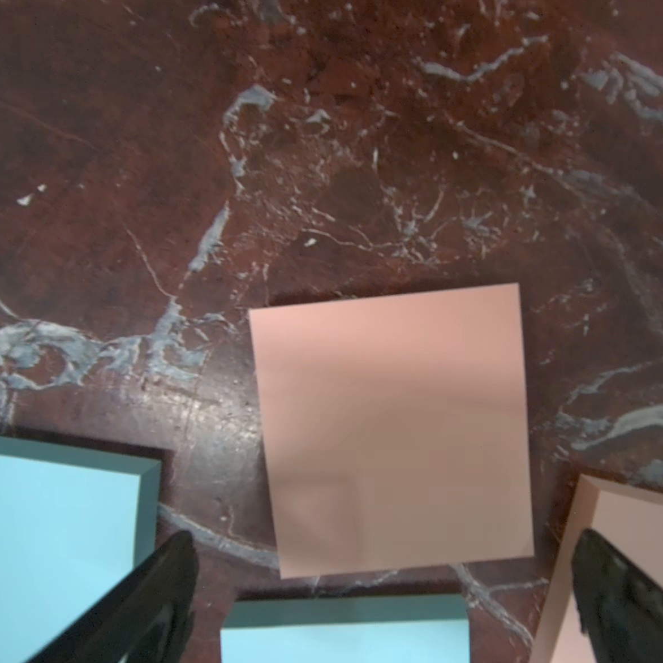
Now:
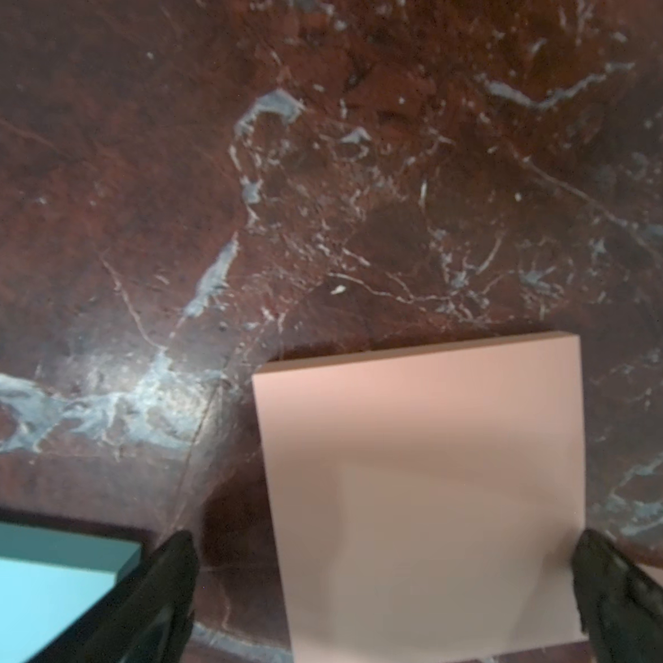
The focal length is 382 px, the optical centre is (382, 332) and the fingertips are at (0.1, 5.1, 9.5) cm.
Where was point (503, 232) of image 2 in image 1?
[444, 185]
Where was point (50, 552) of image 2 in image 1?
[91, 465]
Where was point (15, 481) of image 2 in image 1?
[65, 409]
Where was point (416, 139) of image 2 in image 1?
[367, 115]
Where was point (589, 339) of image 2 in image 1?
[527, 275]
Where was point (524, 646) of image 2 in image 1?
[489, 557]
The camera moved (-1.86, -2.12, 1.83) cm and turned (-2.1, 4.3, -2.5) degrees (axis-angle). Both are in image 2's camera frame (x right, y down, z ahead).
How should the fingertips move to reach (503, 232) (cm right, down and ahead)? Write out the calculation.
Same point in image 1: (444, 185)
Lens distortion: small
Without the rotation = (444, 185) rotated by (2.1, -4.3, 2.5) degrees = (422, 173)
Parallax in x = 422 - 503 = -81 px
Pixels from centre = 422 - 382 = 40 px
Depth = (focal length * move right - pixels from centre * move ahead) / parallax = (382 * (-1.86) - 40 * 1.83) / (-81) = (-710.52 - 73.2) / (-81) = -783.72 / (-81) = 9.7 cm
Right of the camera = (x - centre x) * depth / focal length = (503 - 382) * 9.7 / 382 = 3.1 cm
Down from the camera = (y - centre y) * depth / focal length = (232 - 332) * 9.7 / 382 = -2.5 cm
From the fingertips = (right, down, depth) - fingertips = (3.1, -2.5, 9.7) - (0.1, 5.1, 9.5) = (3.0, -7.6, 0.2) cm
Between the fingers? no
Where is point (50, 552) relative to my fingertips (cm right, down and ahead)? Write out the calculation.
Same point in image 1: (91, 465)
Lens distortion: small
Without the rotation = (91, 465) rotated by (2.1, -4.3, 2.5) degrees = (41, 443)
Parallax in y = 443 - 552 = -109 px
Pixels from centre = 443 - 332 = 111 px
Depth = (focal length * move down - pixels from centre * move ahead) / parallax = (382 * (-2.12) - 111 * 1.83) / (-109) = (-809.84 - 203.13) / (-109) = -1012.97 / (-109) = 9.3 cm
Right of the camera ≈ -8.1 cm
Down from the camera ≈ 5.0 cm
From the fingertips = (right, down, depth) - fingertips = (-8.1, 5.0, 9.3) - (0.1, 5.1, 9.5) = (-8.2, -0.1, -0.2) cm
Between the fingers? no
